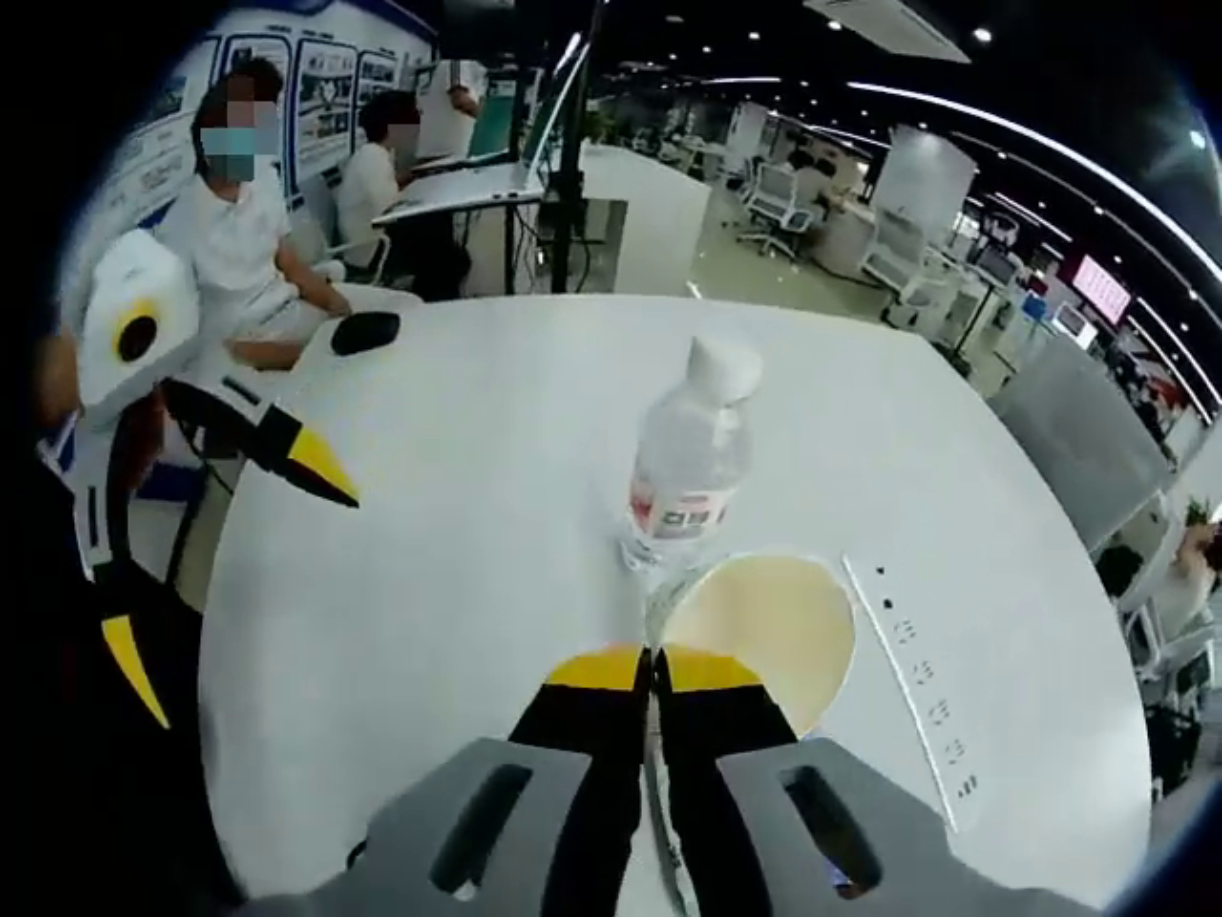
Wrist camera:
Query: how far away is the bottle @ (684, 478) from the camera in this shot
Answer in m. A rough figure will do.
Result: around 0.22 metres
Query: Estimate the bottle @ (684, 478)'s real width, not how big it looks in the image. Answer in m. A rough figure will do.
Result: around 0.06 metres
